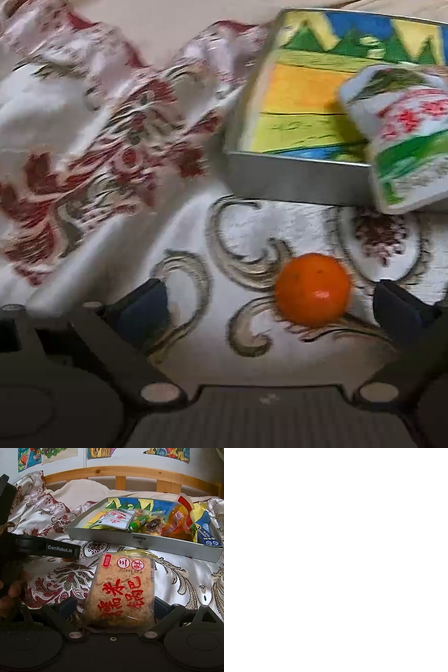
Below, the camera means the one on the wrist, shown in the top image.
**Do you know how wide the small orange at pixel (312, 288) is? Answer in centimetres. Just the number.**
3.4

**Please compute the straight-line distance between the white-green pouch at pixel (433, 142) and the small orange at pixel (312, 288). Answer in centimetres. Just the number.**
8.6

